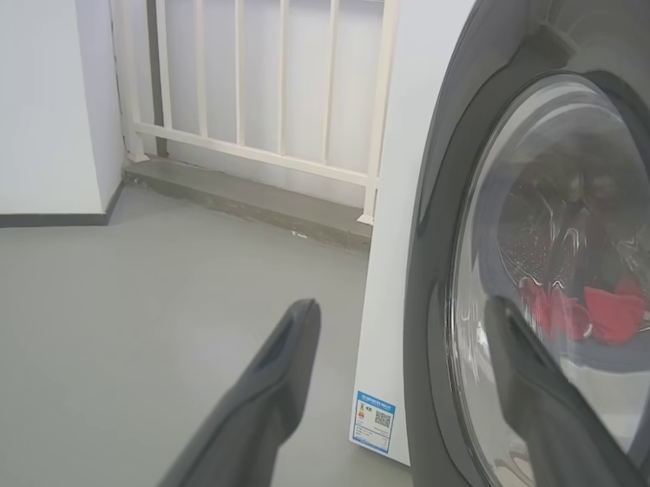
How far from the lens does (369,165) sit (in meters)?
1.252

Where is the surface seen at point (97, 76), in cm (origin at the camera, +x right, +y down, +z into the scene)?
(-73.0, -54.3, 149.1)

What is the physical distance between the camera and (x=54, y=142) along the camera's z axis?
58.39 inches

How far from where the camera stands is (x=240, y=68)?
1365 millimetres

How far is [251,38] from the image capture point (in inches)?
51.75

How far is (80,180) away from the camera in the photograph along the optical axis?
1535 mm

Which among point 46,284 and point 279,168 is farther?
point 279,168

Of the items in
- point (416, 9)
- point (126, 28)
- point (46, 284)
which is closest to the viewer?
point (416, 9)

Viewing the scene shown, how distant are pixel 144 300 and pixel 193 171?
71.0 centimetres

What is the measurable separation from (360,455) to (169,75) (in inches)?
54.38

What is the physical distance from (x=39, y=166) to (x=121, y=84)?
0.388 meters

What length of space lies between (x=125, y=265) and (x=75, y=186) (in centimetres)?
42.6

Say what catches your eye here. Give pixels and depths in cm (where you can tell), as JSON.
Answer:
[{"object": "clothes", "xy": [584, 310]}, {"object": "white railing", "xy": [284, 51], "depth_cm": 126.3}]

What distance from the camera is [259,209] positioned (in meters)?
1.501

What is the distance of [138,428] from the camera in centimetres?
77.5

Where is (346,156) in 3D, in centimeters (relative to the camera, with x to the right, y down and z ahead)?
(6.7, -26.7, 131.1)

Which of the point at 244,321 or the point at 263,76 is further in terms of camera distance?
the point at 263,76

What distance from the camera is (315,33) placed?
119.8 cm
